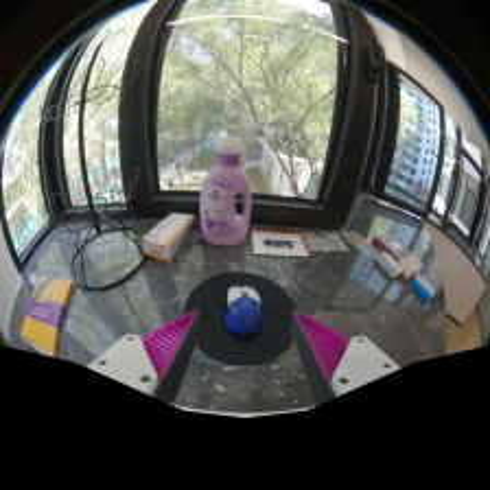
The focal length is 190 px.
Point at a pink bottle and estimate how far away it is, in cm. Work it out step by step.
Pixel: (219, 222)
Opposite edges: (202, 191), (250, 191)
Apparent size = 250 - 202 = 48 px
True size ~ 11.5 cm
Distance from the camera = focal length * true size / apparent size = 190 * 11.5 / 48 = 45.5 cm
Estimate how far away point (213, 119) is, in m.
0.459
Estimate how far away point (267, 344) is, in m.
0.300
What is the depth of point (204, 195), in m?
0.442
